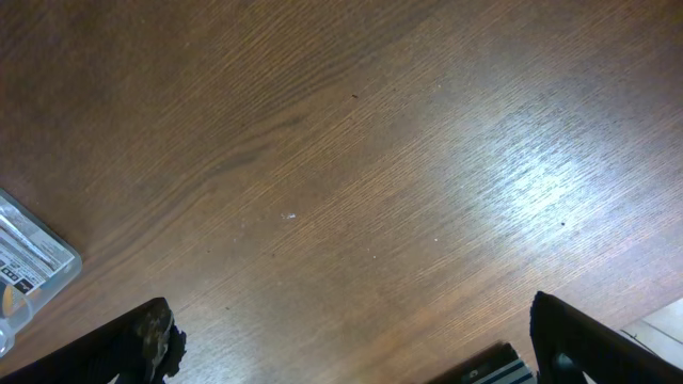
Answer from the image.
| hand lateral shift for the container at pixel column 31, row 261 | left 24.5 cm |
| the container at pixel column 31, row 261 forward separation from the jaw tips along the gripper's axis | 15.1 cm |
